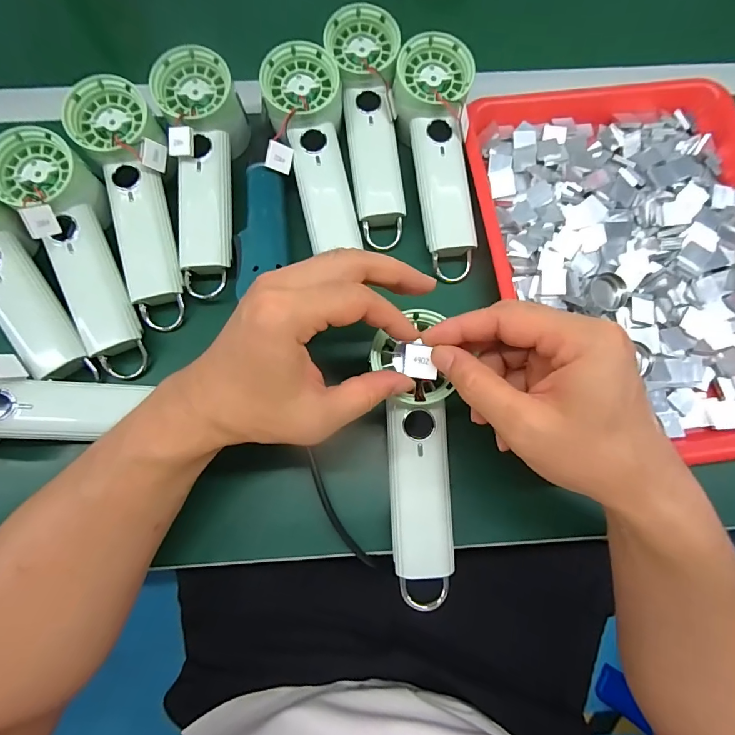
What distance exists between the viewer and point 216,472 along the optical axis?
30.0 cm

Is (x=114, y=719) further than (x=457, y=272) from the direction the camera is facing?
Yes

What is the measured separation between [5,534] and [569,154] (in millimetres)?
495

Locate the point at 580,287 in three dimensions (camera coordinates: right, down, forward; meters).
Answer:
(0.170, -0.064, 0.319)

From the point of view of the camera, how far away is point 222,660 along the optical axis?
15.41 inches

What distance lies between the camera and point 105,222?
0.335 metres

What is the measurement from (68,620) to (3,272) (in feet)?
0.816

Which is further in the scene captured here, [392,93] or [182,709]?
[182,709]

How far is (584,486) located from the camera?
0.648ft

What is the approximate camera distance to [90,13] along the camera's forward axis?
0.684 m

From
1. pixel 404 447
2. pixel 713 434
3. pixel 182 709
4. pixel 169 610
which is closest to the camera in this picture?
pixel 404 447

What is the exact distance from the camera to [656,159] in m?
0.359

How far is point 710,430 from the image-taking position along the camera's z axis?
1.007 ft

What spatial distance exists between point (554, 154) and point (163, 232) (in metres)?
0.339

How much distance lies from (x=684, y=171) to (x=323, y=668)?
0.567 m

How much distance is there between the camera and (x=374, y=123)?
1.114 ft

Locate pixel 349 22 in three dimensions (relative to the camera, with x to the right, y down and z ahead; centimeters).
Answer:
(-1.5, -29.0, 33.9)

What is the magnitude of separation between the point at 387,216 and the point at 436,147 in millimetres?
67

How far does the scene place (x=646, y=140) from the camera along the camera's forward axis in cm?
36.8

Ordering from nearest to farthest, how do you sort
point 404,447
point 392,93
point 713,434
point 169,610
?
point 404,447, point 713,434, point 392,93, point 169,610

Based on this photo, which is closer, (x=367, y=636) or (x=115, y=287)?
(x=115, y=287)

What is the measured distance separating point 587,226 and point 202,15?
933 millimetres

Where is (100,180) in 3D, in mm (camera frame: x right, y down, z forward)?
(-214, -151, 328)
